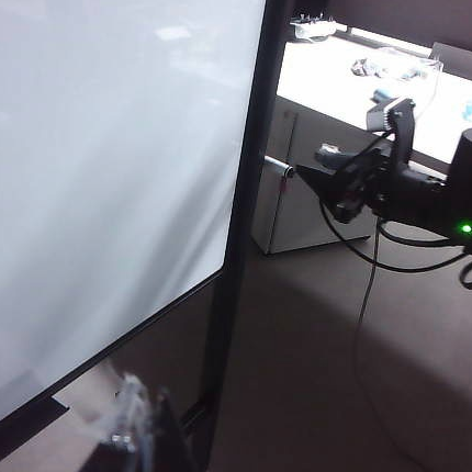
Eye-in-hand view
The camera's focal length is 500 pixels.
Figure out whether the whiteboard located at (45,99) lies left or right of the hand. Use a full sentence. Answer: With respect to the fingers, the whiteboard is located on the left.
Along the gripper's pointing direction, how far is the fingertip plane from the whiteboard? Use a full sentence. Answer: The gripper's remaining advance to be level with the whiteboard is 32.9 centimetres.
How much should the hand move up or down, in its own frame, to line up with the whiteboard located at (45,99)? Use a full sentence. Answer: In gripper coordinates, the vertical correction needed to align with the whiteboard located at (45,99) is 3.8 centimetres down.
